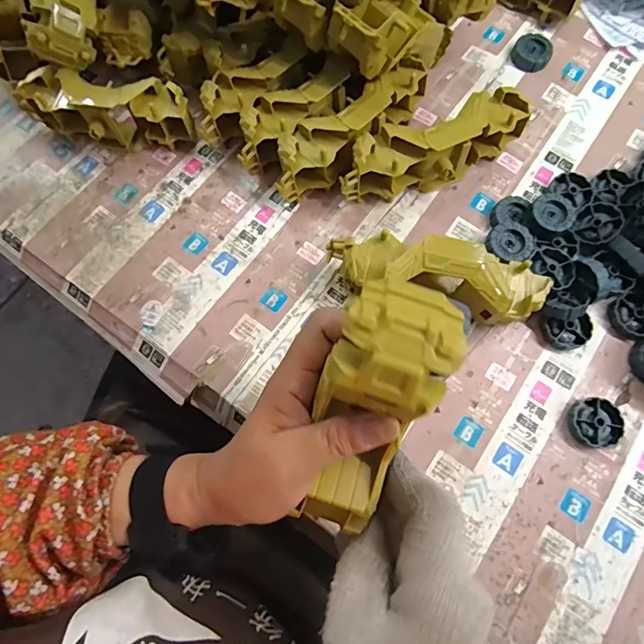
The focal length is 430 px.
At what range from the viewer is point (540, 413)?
0.36 m

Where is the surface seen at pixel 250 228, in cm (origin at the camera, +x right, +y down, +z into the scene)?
(-6.8, -8.9, 41.4)

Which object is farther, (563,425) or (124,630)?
(563,425)

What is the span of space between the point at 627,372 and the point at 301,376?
0.985 feet

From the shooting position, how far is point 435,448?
352 mm

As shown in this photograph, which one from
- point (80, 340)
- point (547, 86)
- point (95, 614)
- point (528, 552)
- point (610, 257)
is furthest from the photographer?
point (80, 340)

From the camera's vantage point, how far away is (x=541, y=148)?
43.2cm

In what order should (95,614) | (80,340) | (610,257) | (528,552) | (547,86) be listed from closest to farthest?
(95,614) → (528,552) → (610,257) → (547,86) → (80,340)

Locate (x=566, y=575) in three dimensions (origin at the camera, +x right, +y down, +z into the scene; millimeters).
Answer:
(183, 190, 325)

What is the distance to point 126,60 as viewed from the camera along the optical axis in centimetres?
44.2

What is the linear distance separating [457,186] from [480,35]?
7.69 inches

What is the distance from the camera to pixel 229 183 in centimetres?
43.5

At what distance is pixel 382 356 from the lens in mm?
188

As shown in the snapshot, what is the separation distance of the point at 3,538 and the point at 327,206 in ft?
1.11

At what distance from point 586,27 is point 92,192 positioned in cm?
55.2

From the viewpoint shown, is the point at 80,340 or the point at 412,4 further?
the point at 80,340

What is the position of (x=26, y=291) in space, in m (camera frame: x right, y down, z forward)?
(-0.829, -0.085, 1.220)

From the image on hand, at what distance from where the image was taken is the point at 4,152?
1.520 ft

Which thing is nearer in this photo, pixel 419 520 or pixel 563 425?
pixel 419 520

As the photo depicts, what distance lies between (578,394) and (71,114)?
541 millimetres

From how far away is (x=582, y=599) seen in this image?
0.32 m

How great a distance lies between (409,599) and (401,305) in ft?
0.48

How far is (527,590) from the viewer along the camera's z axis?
0.32 metres
